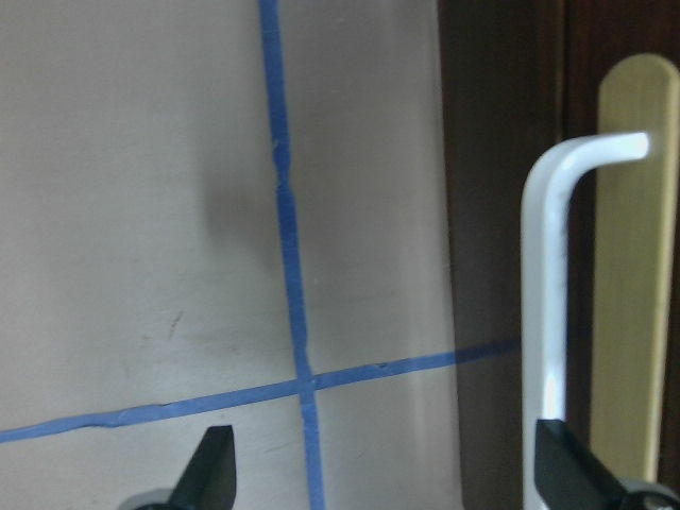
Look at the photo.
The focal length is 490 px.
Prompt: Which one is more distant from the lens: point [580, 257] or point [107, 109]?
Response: point [107, 109]

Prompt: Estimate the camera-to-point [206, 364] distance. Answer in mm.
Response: 292

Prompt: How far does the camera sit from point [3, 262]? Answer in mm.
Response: 257

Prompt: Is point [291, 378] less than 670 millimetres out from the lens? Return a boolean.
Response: true

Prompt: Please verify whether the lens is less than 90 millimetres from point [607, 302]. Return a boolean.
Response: false

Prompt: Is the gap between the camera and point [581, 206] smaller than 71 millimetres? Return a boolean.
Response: false

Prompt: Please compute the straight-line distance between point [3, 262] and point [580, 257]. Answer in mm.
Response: 275

